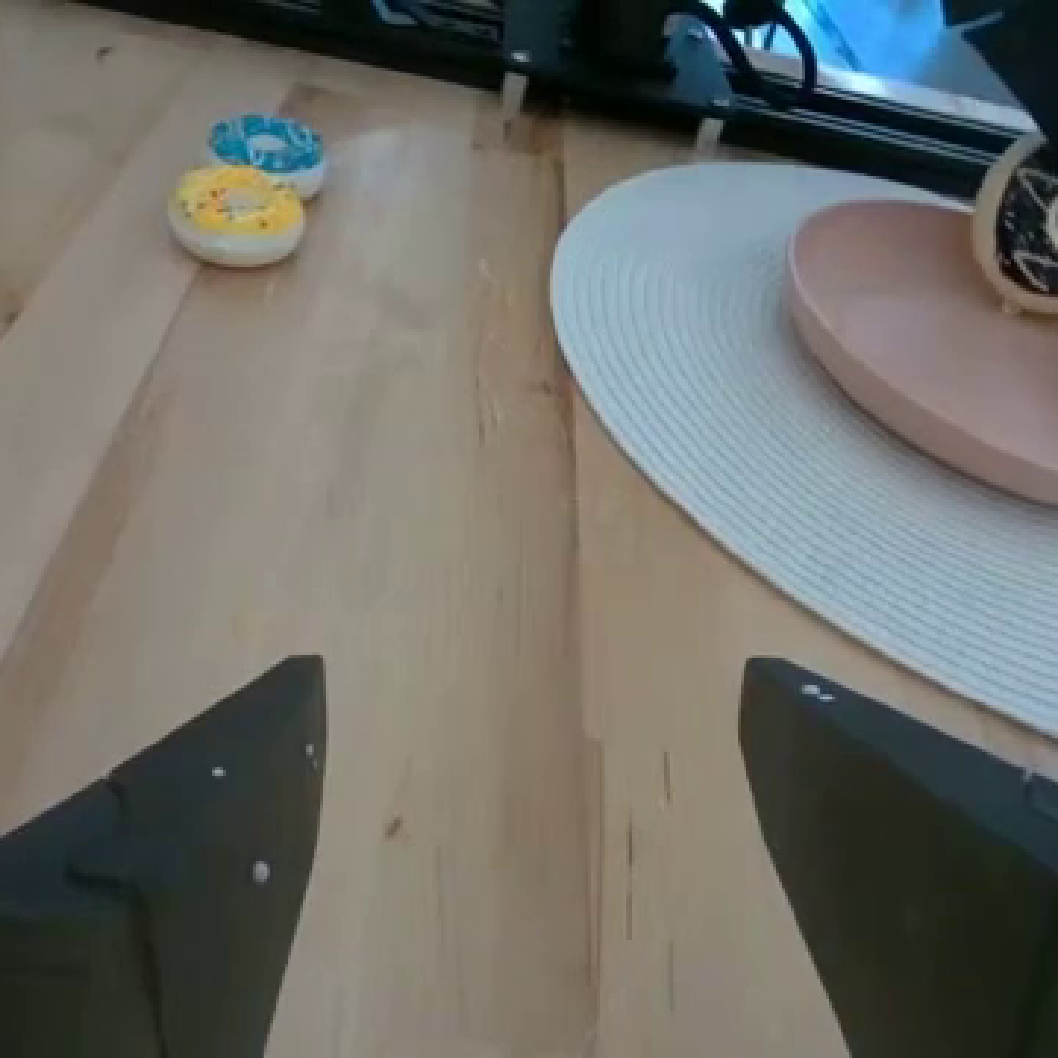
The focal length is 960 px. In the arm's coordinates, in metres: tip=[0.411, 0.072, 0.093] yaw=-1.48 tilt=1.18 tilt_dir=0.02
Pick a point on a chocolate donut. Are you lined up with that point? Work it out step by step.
Chocolate donut: pixel (1053, 213)
Where the gripper would land if lowered vertically: (411, 1031)
Gap right in the image ≈ 0.241 m
Gap up in the image ≈ 0.305 m
Image right, in the arm's axes = (cos(yaw), sin(yaw)) = (cos(-1.48), sin(-1.48)) = (0.091, -0.996)
Image up, in the arm's axes = (-sin(yaw), cos(yaw)) = (0.996, 0.091)
Move = gap right × image right + gap up × image up = 0.241 × (0.091, -0.996) + 0.305 × (0.996, 0.091) = (0.326, -0.212) m
Goal = tip + move = (0.411, 0.072) + (0.326, -0.212) = (0.737, -0.140) m
Length of the move = √(0.326² + (-0.212)²) = 0.389 m
Lined up (within 0.02 m)? 0.389 ≥ 0.02, so no
